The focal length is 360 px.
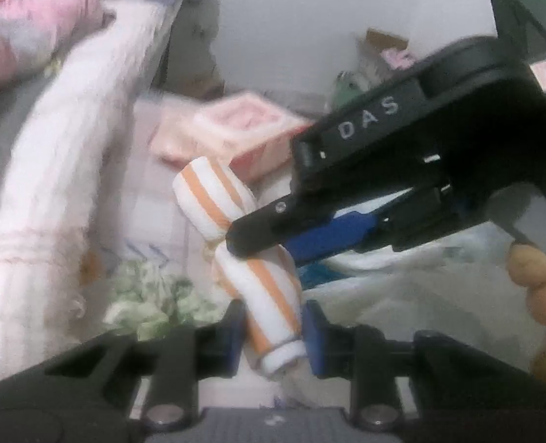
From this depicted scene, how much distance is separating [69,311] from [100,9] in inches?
32.95

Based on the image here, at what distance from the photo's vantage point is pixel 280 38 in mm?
1672

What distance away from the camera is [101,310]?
246 mm

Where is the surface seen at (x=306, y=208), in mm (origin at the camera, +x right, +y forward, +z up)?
(13, 136, 5)

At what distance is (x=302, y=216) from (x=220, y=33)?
5.826 ft

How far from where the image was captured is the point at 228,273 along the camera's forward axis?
150mm

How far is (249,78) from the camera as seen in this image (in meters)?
1.805

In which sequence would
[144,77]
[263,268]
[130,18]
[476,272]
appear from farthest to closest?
1. [130,18]
2. [144,77]
3. [476,272]
4. [263,268]

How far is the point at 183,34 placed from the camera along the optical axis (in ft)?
5.223

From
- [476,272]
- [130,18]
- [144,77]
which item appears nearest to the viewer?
[476,272]

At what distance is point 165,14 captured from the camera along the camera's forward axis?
3.054 ft

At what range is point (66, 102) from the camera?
0.362 m

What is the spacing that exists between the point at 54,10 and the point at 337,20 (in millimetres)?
1467

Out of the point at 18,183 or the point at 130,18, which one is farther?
the point at 130,18

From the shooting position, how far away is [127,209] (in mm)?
334

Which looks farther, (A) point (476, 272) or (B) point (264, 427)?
(A) point (476, 272)

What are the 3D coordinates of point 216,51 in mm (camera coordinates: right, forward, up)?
(-282, 1682, 860)

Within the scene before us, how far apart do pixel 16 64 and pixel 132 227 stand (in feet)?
1.133

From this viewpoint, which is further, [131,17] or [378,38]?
[378,38]

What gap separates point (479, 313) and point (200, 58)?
5.917 ft

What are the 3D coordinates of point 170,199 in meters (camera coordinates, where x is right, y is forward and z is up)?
(-0.106, 0.364, 0.022)

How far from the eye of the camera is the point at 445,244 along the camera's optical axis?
233mm

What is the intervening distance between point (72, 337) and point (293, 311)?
0.509ft
